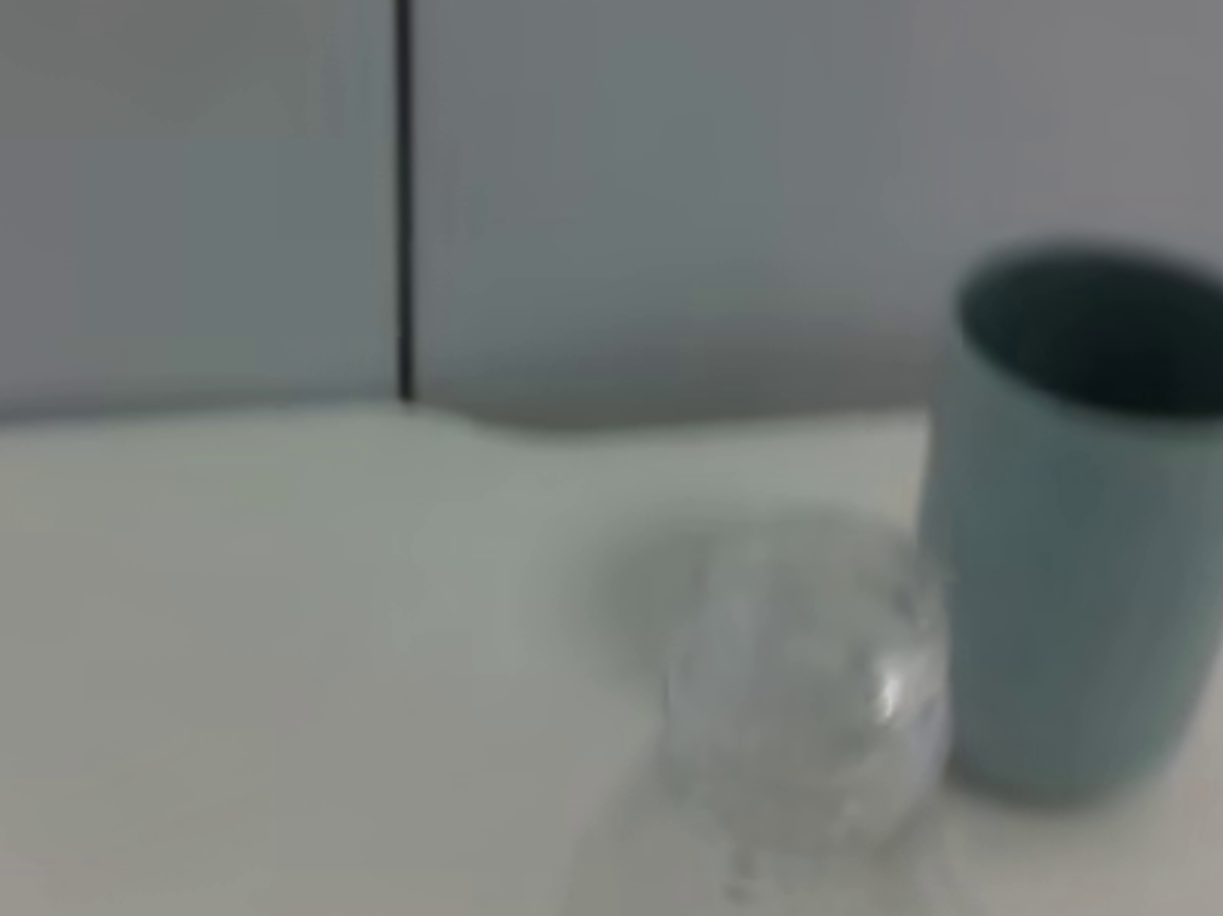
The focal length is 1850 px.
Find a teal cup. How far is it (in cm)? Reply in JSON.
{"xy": [1123, 387], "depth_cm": 43.9}
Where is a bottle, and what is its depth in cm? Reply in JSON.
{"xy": [789, 794], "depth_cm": 30.1}
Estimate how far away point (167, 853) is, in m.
0.374
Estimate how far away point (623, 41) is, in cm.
52.6
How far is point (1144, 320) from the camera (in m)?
0.433
